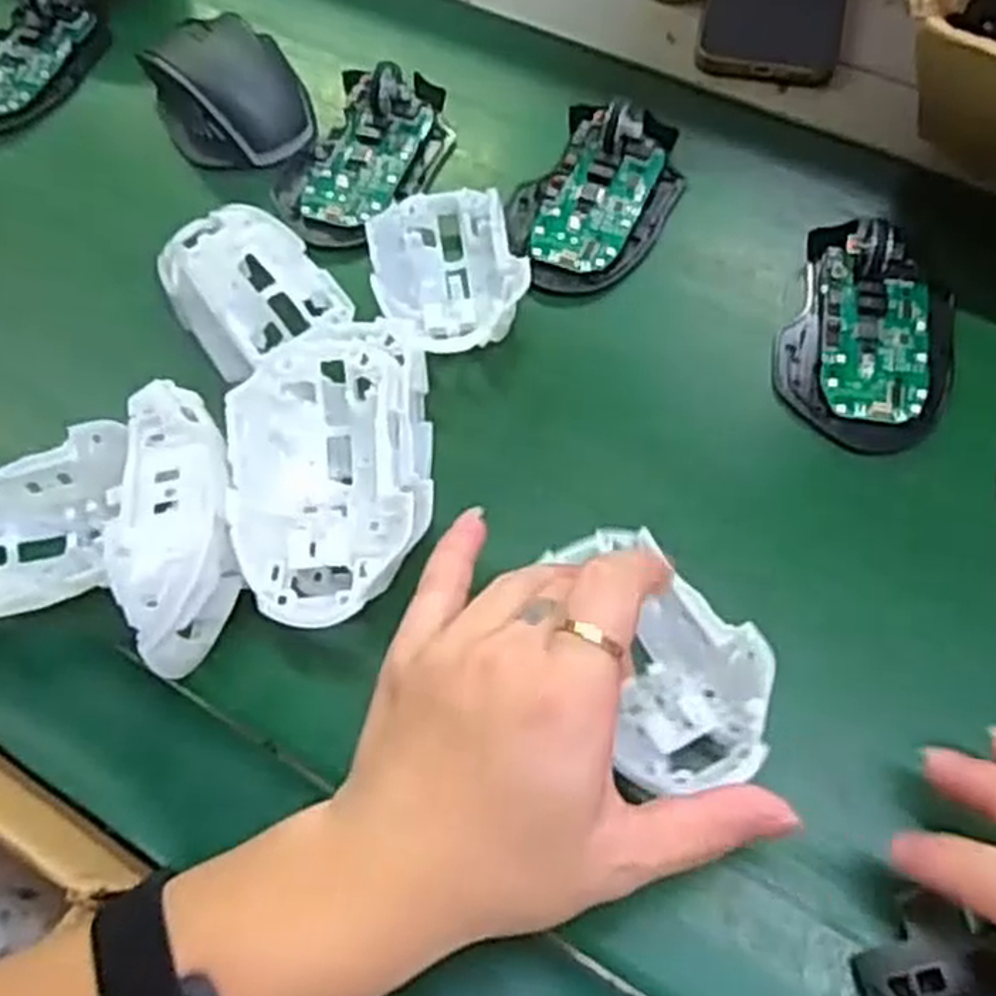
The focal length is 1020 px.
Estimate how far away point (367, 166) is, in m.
0.51
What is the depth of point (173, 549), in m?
0.37
